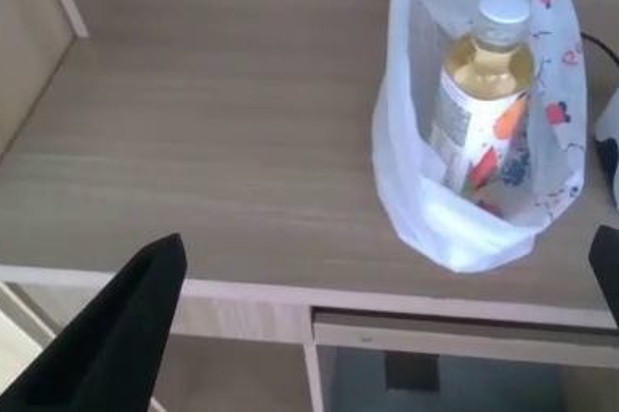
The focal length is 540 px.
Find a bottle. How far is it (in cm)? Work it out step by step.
Position in the image: (488, 71)
Edge pixels: (442, 82), (525, 102)
Span in the image = √((525 - 442)² + (102 - 82)²) = 85 px
True span ≈ 6.6 cm
Distance = focal length · true span / span in the image = 540 · 6.6 / 85 = 41.9 cm
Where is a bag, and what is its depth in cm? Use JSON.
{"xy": [473, 234], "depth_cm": 39.6}
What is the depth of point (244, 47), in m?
0.635
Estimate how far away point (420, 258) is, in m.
0.471
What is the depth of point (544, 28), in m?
0.506
